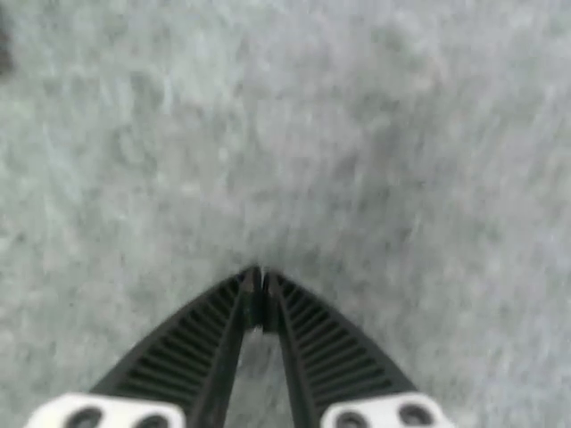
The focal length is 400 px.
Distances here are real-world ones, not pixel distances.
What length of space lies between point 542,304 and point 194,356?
0.454 ft

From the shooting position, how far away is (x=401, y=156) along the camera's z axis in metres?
0.153

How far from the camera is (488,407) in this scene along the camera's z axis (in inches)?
5.88

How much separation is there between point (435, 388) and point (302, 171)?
92 mm

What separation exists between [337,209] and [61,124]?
9.7cm

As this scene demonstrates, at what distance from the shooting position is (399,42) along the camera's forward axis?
0.157 m

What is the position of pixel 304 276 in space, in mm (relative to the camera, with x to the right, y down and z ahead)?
(4, 22, 141)

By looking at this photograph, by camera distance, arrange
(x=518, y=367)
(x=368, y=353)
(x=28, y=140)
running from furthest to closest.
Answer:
1. (x=518, y=367)
2. (x=28, y=140)
3. (x=368, y=353)

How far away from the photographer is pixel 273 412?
5.22 inches

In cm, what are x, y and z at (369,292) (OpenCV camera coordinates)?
(2.7, 2.8, 14.5)

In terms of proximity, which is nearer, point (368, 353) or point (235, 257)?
point (368, 353)

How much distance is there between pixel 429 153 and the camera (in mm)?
155

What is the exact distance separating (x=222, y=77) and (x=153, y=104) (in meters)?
0.026

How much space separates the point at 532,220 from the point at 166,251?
5.55 inches

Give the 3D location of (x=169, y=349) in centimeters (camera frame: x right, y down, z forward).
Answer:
(-2.8, 3.0, 9.1)

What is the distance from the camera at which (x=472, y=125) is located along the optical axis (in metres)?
0.160

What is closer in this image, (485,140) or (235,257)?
(235,257)

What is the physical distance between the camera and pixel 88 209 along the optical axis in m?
0.130

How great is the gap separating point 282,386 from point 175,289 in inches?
1.88

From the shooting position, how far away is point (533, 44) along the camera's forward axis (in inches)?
6.69

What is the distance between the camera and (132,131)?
0.135 metres

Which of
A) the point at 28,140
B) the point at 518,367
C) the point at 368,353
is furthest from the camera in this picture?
the point at 518,367

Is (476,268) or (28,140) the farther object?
(476,268)
